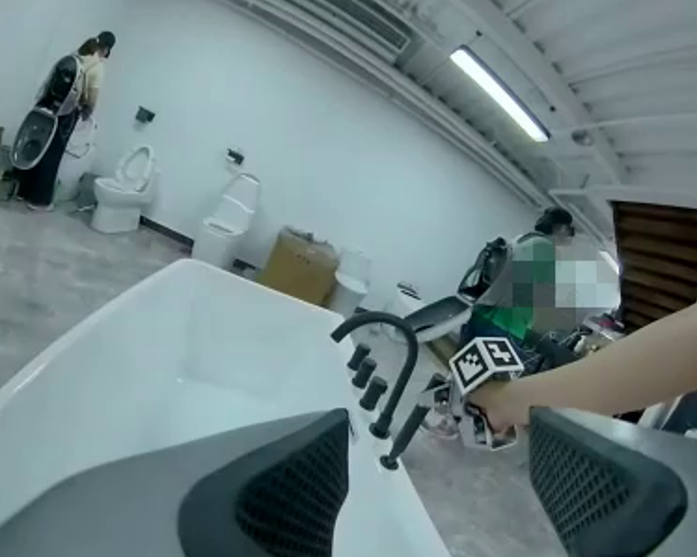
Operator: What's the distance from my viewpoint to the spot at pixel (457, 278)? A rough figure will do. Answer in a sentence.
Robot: In camera coordinates, the spot at pixel (457, 278) has a depth of 375 centimetres.
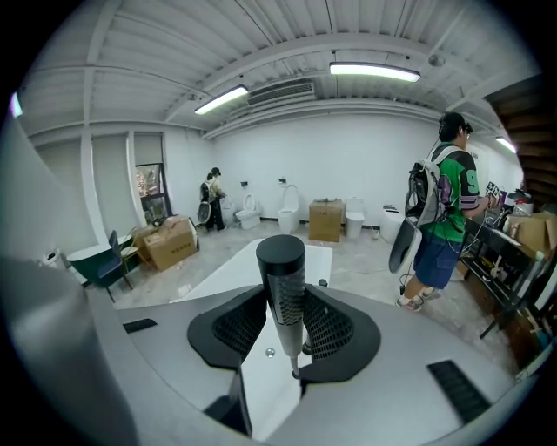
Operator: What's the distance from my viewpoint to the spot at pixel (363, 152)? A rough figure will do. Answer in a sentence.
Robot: In camera coordinates, the spot at pixel (363, 152) has a depth of 231 centimetres.
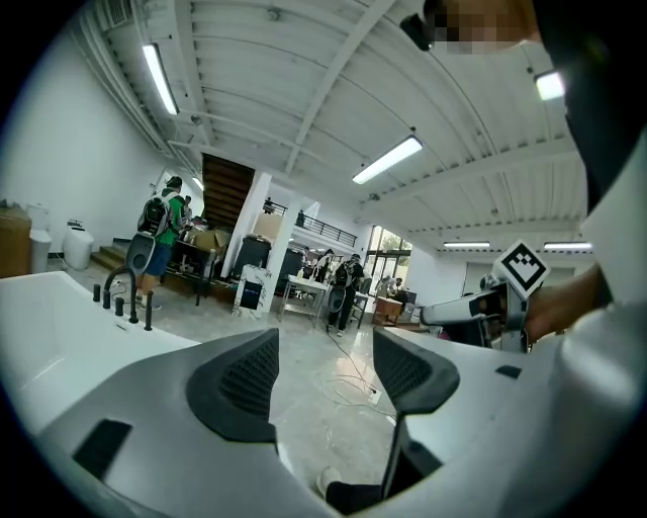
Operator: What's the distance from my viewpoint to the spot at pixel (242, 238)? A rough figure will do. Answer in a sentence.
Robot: In camera coordinates, the spot at pixel (242, 238) has a depth of 315 centimetres.
